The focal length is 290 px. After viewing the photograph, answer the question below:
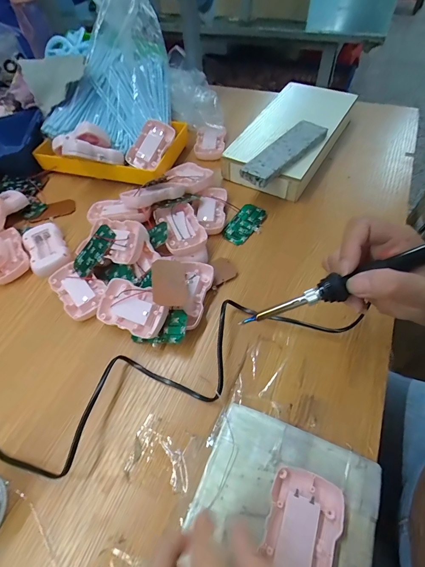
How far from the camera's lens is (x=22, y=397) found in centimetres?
32.1

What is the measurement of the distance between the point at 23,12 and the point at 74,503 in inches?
34.93

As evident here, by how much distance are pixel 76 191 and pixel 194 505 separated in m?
0.503

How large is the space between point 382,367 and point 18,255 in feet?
1.575

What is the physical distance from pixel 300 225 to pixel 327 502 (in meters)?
0.338

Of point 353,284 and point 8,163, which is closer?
point 353,284

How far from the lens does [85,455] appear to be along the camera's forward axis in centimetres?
28.1

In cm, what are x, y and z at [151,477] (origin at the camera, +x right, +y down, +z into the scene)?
(-5.5, 17.7, 26.8)

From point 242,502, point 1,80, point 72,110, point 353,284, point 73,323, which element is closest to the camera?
point 353,284

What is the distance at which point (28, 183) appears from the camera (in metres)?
0.515

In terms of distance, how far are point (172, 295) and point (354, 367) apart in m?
0.210

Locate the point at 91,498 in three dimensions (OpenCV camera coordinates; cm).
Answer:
(-10.8, 19.2, 26.2)

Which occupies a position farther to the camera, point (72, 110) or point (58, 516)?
point (72, 110)

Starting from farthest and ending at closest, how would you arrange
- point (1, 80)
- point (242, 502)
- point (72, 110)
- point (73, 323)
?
1. point (1, 80)
2. point (72, 110)
3. point (73, 323)
4. point (242, 502)

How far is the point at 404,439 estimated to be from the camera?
37.6 cm

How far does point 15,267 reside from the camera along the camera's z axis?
0.406m

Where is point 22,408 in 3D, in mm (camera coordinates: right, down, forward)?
(-203, 133, 313)

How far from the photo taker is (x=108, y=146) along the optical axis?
48.5cm

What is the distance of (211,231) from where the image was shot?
0.427 metres

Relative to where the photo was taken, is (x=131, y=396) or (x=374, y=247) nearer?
(x=374, y=247)

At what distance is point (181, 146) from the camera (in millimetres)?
562

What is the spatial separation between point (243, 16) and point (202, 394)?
1123 mm

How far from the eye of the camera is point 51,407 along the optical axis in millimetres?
310
